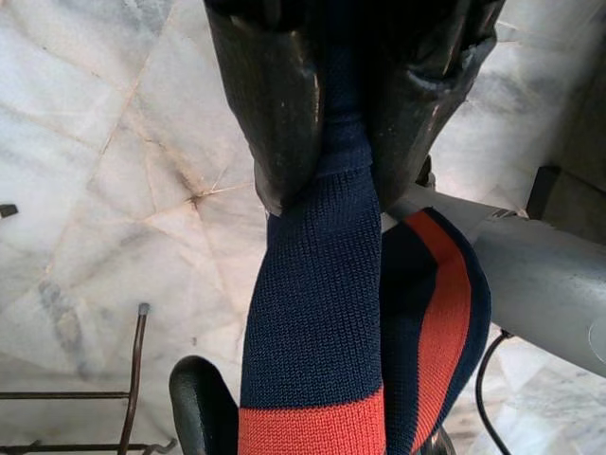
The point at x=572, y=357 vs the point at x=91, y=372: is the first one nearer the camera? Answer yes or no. Yes
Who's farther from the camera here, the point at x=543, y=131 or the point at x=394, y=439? The point at x=543, y=131
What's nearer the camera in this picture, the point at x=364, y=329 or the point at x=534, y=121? The point at x=364, y=329
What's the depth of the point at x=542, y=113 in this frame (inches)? 32.6 inches
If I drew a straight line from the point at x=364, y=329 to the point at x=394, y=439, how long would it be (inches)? 1.2 inches
